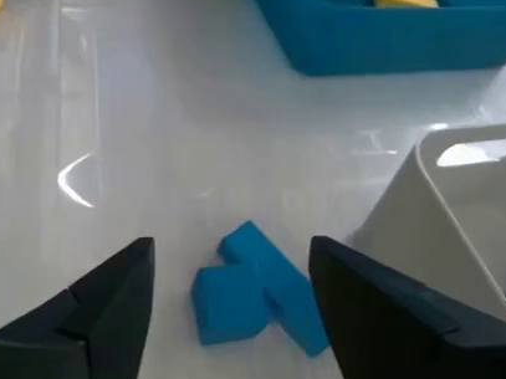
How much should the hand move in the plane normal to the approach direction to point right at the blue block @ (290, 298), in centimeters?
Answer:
3.3 right / 6.7 down
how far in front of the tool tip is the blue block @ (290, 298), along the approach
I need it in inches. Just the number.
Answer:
3.0
